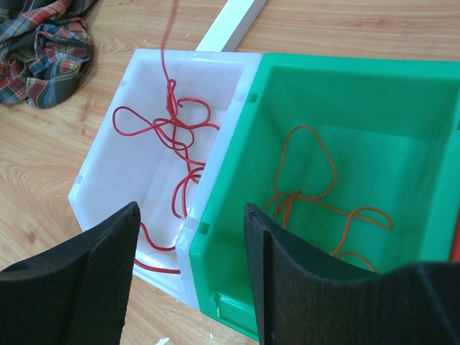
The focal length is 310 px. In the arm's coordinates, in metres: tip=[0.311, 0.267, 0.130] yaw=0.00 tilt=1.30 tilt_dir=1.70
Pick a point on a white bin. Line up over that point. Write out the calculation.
White bin: pixel (132, 169)
Spot straight below the gripper: (230, 231)
Offset right in the picture ≈ -0.105 m
Offset up in the picture ≈ 0.073 m
Picture right, in the arm's axes = (cos(yaw), sin(yaw)) = (cos(0.00), sin(0.00)) = (1.000, 0.000)
Picture up, in the arm's axes = (-sin(yaw), cos(yaw)) = (0.000, 1.000)
Move = offset right * picture right + offset up * picture up = -0.105 * (1.000, 0.000) + 0.073 * (0.000, 1.000) = (-0.105, 0.073) m
Goal = tip + move = (0.311, 0.267) + (-0.105, 0.073) = (0.206, 0.340) m
Length of the move = sqrt((-0.105)^2 + 0.073^2) = 0.128 m
Lined up before the move (within 0.02 m)? 0.128 >= 0.02, so no
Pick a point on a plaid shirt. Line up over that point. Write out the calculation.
Plaid shirt: pixel (5, 54)
Spot straight below the gripper: (230, 231)
Offset right in the picture ≈ -0.322 m
Offset up in the picture ≈ 0.273 m
Picture right, in the arm's axes = (cos(yaw), sin(yaw)) = (cos(0.00), sin(0.00)) = (1.000, 0.000)
Picture up, in the arm's axes = (-sin(yaw), cos(yaw)) = (0.000, 1.000)
Move = offset right * picture right + offset up * picture up = -0.322 * (1.000, 0.000) + 0.273 * (0.000, 1.000) = (-0.322, 0.273) m
Goal = tip + move = (0.311, 0.267) + (-0.322, 0.273) = (-0.011, 0.540) m
Length of the move = sqrt((-0.322)^2 + 0.273^2) = 0.422 m
Lined up before the move (within 0.02 m)? 0.422 >= 0.02, so no
